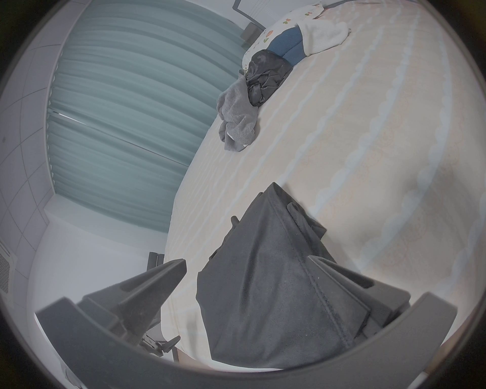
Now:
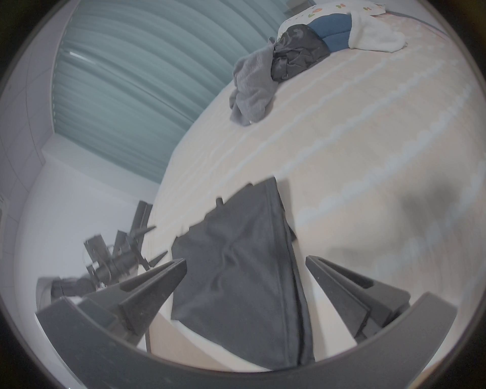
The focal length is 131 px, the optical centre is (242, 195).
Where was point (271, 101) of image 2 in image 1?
[257, 123]
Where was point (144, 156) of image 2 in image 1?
[147, 208]
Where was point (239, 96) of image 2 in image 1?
[228, 126]
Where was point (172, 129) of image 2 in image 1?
[170, 176]
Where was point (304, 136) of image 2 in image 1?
[296, 138]
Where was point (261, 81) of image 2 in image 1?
[244, 108]
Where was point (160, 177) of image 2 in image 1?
[167, 225]
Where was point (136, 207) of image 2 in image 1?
[147, 259]
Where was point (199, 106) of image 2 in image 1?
[190, 151]
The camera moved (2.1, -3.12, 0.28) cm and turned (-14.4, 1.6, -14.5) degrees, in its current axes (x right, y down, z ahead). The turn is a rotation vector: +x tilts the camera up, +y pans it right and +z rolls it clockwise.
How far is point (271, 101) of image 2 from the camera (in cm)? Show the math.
Same point in image 1: (257, 123)
Lens distortion: too large to triangulate
Depth ≈ 28.1 cm
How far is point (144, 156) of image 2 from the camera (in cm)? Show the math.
Same point in image 1: (147, 208)
Lens distortion: too large to triangulate
Depth ≈ 179.6 cm
